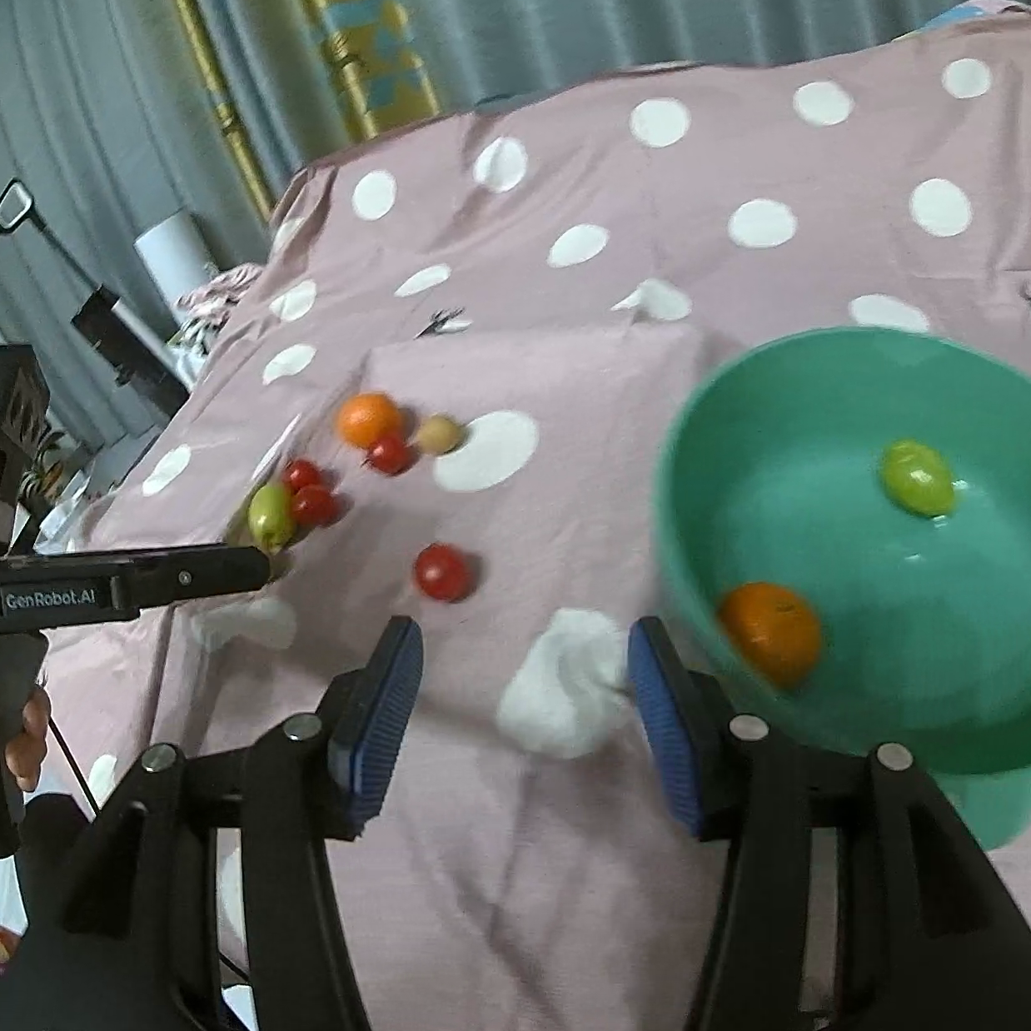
Query: Would cropping away the right half of this picture keep the green fruit @ (913, 472) in view?
Result: no
Query: Looking at this photo, which side of the green fruit @ (913, 472) holds the tomato @ (442, 574), right or left?
Result: left
